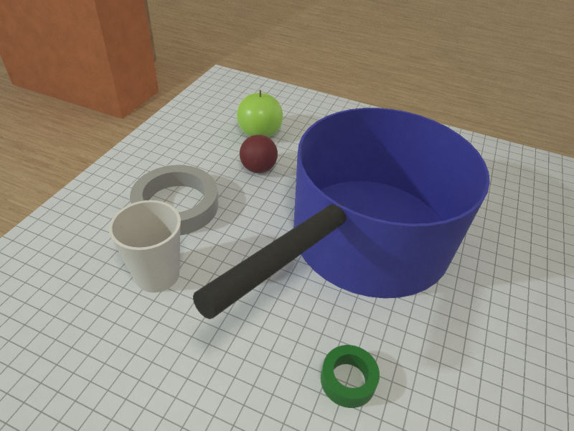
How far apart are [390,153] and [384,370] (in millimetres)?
279

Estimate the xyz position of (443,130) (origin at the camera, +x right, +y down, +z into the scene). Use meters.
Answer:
(0.183, -0.099, 0.527)

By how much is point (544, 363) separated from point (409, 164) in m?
0.270

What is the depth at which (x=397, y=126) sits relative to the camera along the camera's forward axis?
0.557 metres

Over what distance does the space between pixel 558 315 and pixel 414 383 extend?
190mm

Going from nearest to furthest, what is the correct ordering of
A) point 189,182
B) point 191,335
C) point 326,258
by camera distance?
point 191,335 → point 326,258 → point 189,182

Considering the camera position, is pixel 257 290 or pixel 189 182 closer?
pixel 257 290

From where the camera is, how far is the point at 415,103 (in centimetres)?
220.1

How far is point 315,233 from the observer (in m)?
0.386

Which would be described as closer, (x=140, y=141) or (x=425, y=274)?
(x=425, y=274)

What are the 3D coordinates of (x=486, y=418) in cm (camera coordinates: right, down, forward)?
(17.7, 18.0, 40.1)

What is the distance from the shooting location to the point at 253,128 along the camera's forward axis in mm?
650

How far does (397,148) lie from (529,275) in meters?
0.215

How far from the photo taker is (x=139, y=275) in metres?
0.452

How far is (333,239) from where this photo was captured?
0.452 meters

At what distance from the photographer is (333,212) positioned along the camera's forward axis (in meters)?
0.410

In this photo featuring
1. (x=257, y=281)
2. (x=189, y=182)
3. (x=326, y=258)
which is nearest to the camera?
(x=257, y=281)

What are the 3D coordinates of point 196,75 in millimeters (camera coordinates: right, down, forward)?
(-459, -710, 2284)

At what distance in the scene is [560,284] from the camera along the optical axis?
0.514 meters

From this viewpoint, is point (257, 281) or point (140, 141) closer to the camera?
point (257, 281)

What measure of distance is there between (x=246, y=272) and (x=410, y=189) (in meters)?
0.345

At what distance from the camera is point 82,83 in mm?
1922

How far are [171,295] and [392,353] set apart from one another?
23.2 cm
